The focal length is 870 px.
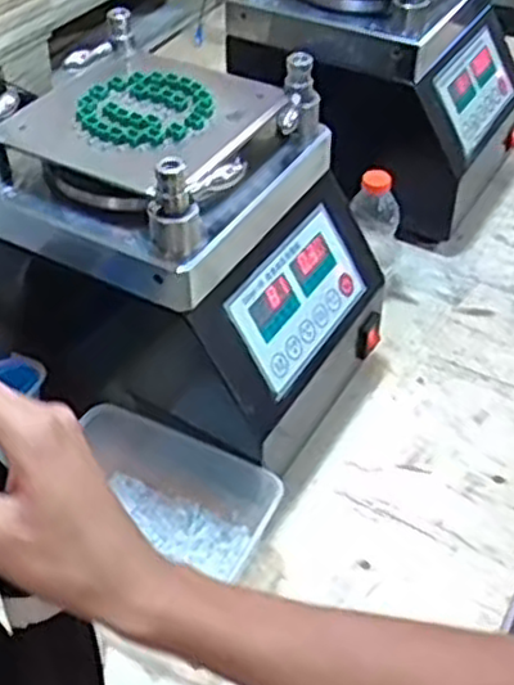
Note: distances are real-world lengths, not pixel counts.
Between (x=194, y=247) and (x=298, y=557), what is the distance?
26.3 centimetres

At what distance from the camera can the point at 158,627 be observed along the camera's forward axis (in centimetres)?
40.7

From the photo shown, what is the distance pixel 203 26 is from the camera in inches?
51.58

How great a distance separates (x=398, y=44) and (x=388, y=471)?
16.02 inches

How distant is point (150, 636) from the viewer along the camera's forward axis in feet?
1.332

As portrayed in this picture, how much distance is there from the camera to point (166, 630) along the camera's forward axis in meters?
0.407

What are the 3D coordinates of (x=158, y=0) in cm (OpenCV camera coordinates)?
(-18.0, -62.5, 155.2)

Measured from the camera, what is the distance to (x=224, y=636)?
414 mm

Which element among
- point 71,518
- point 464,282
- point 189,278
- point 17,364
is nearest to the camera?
point 71,518

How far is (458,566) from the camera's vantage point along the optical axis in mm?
693

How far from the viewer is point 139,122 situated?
626 millimetres

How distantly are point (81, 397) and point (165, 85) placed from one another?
0.897ft

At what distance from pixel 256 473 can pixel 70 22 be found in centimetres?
106.2

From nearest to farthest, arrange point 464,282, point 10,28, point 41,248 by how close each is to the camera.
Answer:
1. point 41,248
2. point 464,282
3. point 10,28

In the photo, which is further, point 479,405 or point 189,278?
point 479,405

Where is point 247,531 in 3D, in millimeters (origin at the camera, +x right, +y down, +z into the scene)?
(-8, 146, 693)

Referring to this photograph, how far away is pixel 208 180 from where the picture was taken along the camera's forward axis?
0.581 m

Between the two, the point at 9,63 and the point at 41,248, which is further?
the point at 9,63

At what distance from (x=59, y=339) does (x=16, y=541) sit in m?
0.369

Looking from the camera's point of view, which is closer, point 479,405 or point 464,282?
point 479,405

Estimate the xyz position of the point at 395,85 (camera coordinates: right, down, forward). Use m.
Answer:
(0.140, -0.260, 0.872)

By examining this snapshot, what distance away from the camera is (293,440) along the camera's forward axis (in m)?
0.778

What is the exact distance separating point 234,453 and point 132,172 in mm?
226
